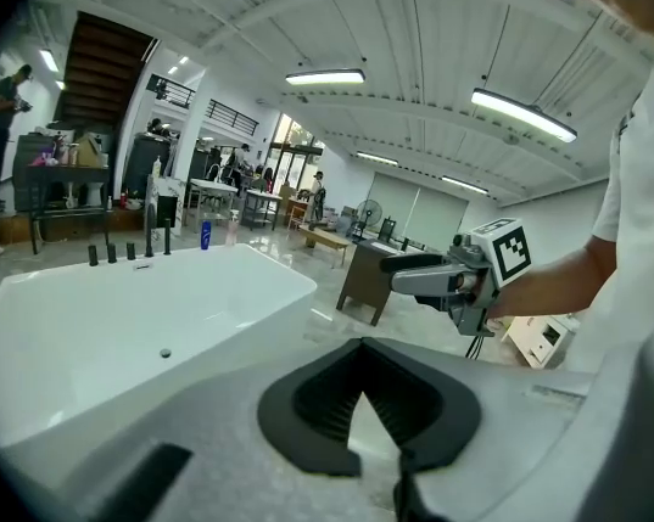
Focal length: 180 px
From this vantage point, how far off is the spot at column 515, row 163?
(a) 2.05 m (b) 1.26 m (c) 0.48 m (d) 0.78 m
a
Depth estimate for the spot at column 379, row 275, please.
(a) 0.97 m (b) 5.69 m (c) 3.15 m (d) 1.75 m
d
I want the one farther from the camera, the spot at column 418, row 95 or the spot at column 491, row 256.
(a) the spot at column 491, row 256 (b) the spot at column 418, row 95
b
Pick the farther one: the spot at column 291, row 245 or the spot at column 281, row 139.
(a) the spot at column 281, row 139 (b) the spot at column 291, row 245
a
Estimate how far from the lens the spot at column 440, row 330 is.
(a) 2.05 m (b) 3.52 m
a
